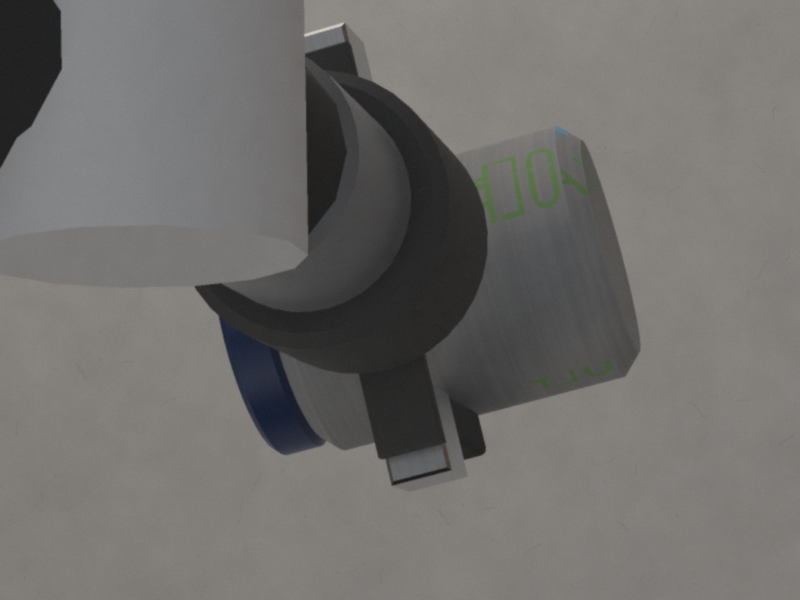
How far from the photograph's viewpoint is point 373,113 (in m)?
0.604

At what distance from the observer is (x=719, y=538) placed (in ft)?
5.486

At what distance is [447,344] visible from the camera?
715 mm

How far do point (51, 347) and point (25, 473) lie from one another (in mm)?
87

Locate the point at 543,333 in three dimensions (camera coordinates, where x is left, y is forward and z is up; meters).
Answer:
(-0.041, 0.712, -0.010)

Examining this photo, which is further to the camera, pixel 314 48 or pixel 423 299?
pixel 314 48

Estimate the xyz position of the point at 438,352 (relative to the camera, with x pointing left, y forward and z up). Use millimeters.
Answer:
(-11, 716, -15)

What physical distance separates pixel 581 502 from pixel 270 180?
48.75 inches

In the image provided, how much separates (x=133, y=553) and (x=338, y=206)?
3.787 ft

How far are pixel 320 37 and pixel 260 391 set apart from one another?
4.37 inches

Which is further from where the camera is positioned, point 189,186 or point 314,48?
point 314,48

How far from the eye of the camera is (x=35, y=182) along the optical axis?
0.447 meters

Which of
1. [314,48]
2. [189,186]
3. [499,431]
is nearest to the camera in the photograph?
[189,186]

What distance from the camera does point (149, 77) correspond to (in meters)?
0.446

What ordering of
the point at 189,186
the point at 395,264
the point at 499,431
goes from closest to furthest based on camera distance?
the point at 189,186
the point at 395,264
the point at 499,431

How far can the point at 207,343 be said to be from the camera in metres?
1.692

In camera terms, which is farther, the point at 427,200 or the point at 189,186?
the point at 427,200

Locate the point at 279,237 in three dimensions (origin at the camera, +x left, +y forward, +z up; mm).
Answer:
(22, 456, 11)

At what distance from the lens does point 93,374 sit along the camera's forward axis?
1687 millimetres

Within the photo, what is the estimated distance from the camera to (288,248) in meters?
0.465

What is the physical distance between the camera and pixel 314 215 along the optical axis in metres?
0.534

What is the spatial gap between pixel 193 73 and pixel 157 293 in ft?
4.120

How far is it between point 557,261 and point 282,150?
0.255 m
